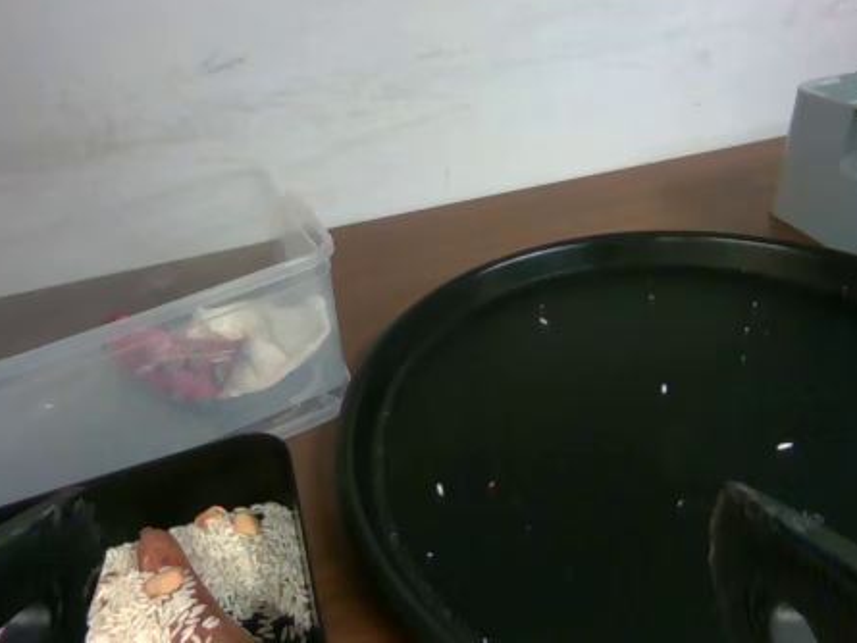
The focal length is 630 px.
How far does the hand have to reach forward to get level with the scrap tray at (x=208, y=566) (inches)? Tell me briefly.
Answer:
The approach depth from the fingertips to the scrap tray at (x=208, y=566) is about 5.3 inches.
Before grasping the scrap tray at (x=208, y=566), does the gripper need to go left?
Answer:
Yes
